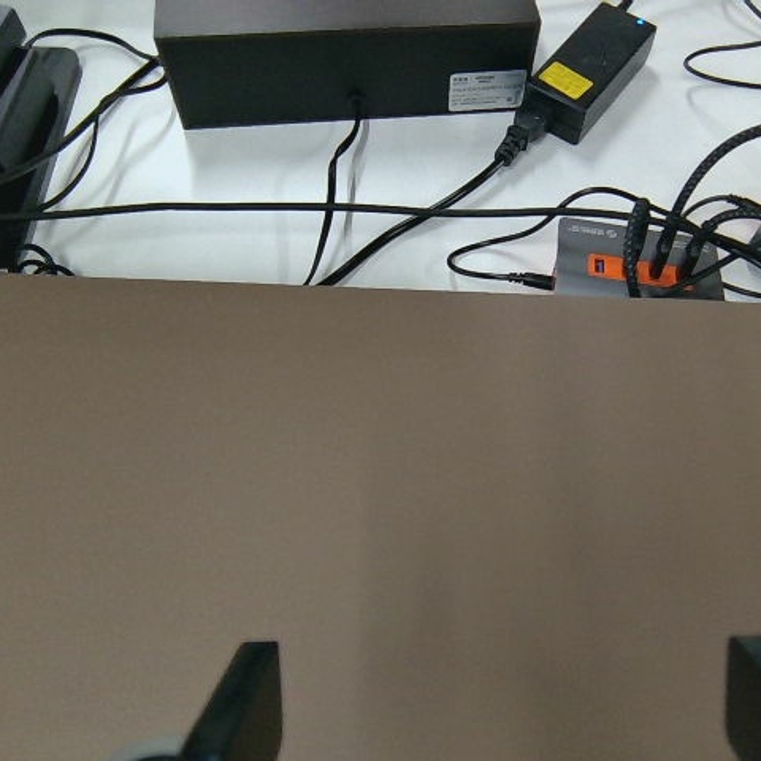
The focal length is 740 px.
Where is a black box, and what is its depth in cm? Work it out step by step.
Position in the image: (246, 62)
Endpoints: (165, 64), (531, 64)
Apparent size = 531 - 165 = 366 px
Actual size: about 22.1 cm
Distance = focal length * actual size / apparent size = 740 * 22.1 / 366 = 44.7 cm
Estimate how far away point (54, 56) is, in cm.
49.4
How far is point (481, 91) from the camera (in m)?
0.475
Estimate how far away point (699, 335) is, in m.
0.343
